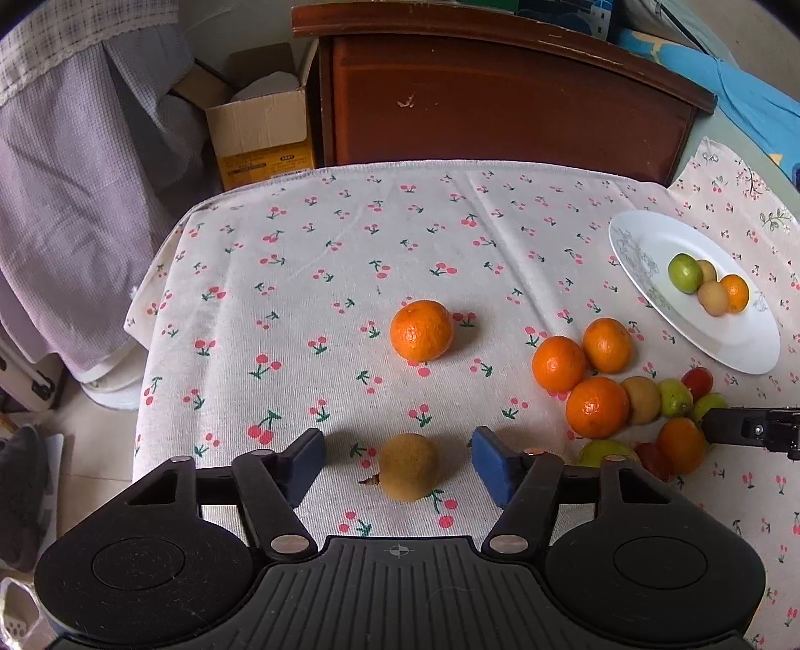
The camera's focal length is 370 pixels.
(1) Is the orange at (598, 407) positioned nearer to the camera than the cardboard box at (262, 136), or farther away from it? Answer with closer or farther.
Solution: closer
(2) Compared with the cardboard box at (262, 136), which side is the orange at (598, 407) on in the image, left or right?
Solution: right
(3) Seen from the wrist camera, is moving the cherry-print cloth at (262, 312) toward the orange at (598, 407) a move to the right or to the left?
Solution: right
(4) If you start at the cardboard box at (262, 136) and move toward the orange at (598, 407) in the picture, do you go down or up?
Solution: down
